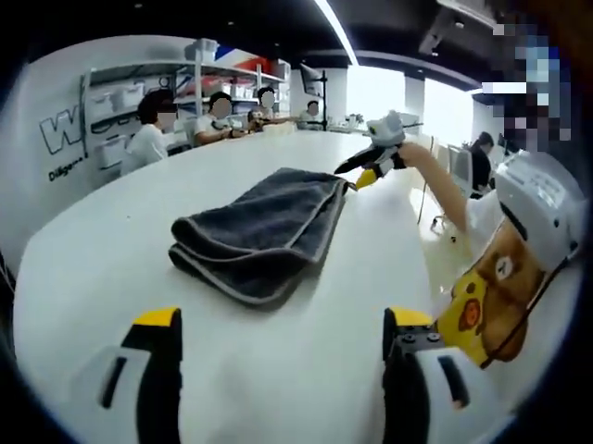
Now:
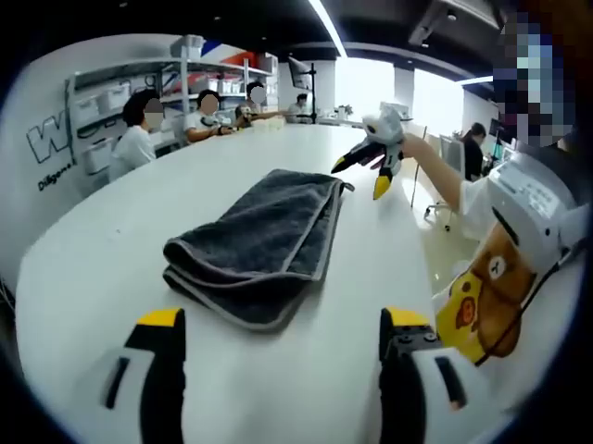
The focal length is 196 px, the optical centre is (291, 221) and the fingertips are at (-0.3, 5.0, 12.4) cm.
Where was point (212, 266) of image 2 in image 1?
[216, 241]
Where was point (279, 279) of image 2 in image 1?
[278, 255]
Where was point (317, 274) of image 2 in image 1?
[316, 256]
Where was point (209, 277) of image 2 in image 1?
[212, 252]
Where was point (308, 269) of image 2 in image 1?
[307, 253]
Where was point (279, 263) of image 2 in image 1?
[280, 246]
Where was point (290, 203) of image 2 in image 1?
[294, 196]
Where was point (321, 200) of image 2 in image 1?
[324, 195]
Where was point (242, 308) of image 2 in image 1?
[241, 282]
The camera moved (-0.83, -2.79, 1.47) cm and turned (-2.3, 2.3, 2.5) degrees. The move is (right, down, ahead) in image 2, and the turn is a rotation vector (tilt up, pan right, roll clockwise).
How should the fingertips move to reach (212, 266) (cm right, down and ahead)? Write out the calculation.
In image 1: (216, 241)
Lens distortion: too large to triangulate
Depth ≈ 18.9 cm
Right of the camera ≈ -8.2 cm
Down from the camera ≈ 4.8 cm
Offset = (right, down, depth) - fingertips = (-8.2, 4.8, 18.9) - (-0.3, 5.0, 12.4) = (-7.9, -0.2, 6.5) cm
If I closed now, would that point be between the fingertips? no
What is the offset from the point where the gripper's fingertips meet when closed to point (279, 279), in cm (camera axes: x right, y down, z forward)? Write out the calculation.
In image 1: (278, 255)
Lens distortion: small
Without the rotation = (278, 255) rotated by (2.3, -2.3, -2.5) degrees = (272, 248)
Parallax in y = 248 - 279 = -31 px
Pixels from centre = 248 - 221 = 27 px
Depth = (focal length * move down - pixels from centre * move ahead) / parallax = (196 * (-2.79) - 27 * 1.47) / (-31) = (-546.84 - 39.69) / (-31) = -586.53 / (-31) = 18.9 cm
Right of the camera ≈ -1.2 cm
Down from the camera ≈ 5.9 cm
Offset = (right, down, depth) - fingertips = (-1.2, 5.9, 18.9) - (-0.3, 5.0, 12.4) = (-0.9, 0.9, 6.5) cm
If I closed now, would that point be between the fingertips? no
